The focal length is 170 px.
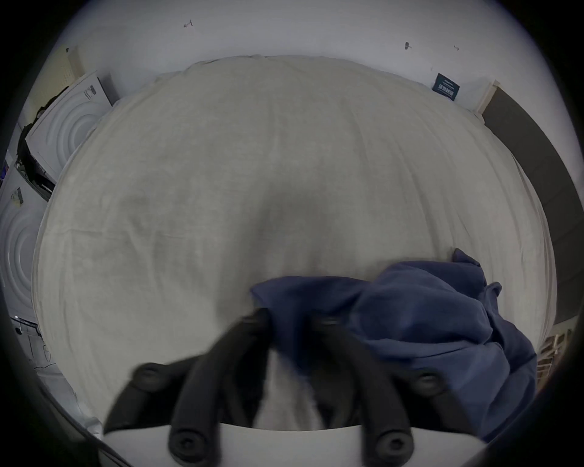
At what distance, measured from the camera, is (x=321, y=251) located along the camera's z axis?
0.414ft

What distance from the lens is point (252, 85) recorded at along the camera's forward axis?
0.251 m

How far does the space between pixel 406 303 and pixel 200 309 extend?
15.2cm

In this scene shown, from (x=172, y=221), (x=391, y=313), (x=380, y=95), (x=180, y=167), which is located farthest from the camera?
(x=380, y=95)

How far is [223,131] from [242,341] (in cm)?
21.9

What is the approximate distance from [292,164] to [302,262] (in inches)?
3.68

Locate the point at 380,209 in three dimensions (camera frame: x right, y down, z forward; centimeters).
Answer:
(8.0, -2.3, 14.2)

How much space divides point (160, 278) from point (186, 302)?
0.033 m

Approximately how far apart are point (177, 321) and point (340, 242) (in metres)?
0.140

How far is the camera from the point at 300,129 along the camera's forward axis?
7.15 inches

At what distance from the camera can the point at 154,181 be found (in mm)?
151

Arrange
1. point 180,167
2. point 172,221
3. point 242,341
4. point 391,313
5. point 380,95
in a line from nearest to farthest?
1. point 242,341
2. point 391,313
3. point 172,221
4. point 180,167
5. point 380,95

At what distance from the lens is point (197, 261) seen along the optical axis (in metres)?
0.120

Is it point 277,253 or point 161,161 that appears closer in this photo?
point 277,253

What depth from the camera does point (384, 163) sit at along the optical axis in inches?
6.52

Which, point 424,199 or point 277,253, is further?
point 424,199

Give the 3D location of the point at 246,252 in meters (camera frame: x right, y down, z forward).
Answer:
(-0.034, 0.014, 0.124)

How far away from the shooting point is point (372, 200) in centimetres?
14.5

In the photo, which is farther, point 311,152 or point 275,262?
point 311,152

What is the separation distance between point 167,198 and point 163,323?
116mm

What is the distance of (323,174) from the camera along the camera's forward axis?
154 millimetres

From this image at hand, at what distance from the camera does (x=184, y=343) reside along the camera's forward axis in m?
0.096

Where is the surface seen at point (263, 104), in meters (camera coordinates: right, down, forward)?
(-0.043, -0.193, 0.209)
